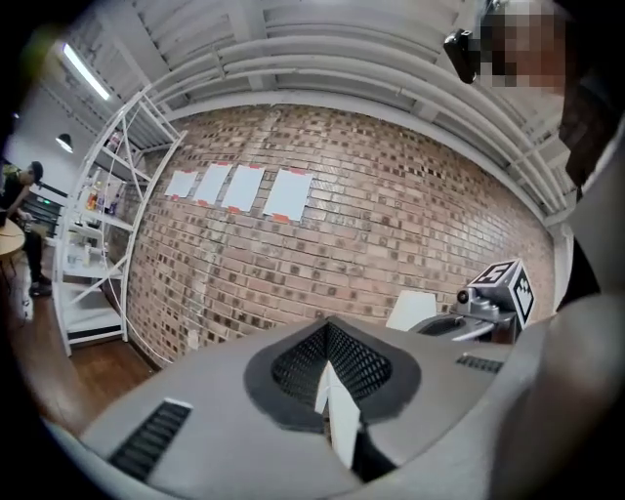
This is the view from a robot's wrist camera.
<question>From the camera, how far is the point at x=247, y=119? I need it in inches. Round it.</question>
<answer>36</answer>
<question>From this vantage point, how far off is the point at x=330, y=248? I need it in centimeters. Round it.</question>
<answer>73</answer>
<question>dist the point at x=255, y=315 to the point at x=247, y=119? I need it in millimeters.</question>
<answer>1425</answer>
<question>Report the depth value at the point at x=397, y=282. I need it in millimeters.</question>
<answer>703</answer>
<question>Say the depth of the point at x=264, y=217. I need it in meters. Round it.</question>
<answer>0.75</answer>
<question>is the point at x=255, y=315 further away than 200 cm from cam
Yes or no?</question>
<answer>no</answer>
